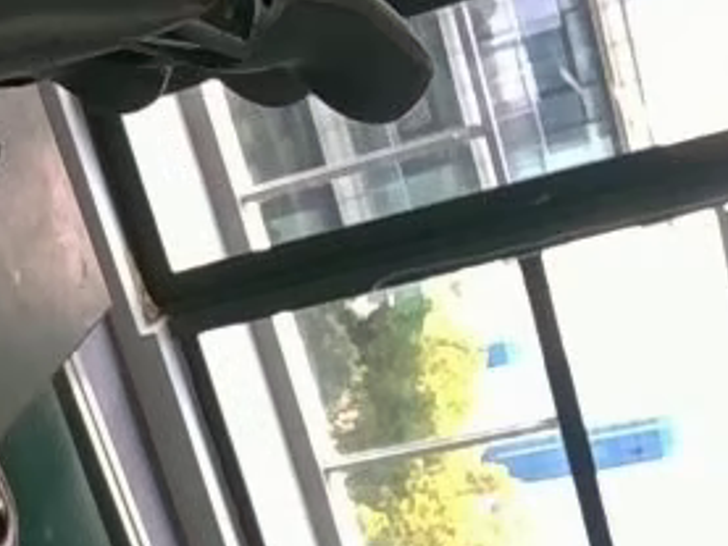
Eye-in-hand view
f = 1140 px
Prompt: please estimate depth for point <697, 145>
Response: 9.6 ft

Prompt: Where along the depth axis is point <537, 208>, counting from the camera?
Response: 9.8 ft

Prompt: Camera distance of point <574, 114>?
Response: 9.7 ft

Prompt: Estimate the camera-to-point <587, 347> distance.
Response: 10.2 ft

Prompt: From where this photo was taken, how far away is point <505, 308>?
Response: 10.2 ft

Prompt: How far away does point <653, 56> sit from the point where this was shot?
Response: 9.5 ft

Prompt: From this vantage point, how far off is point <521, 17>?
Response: 9.5 ft

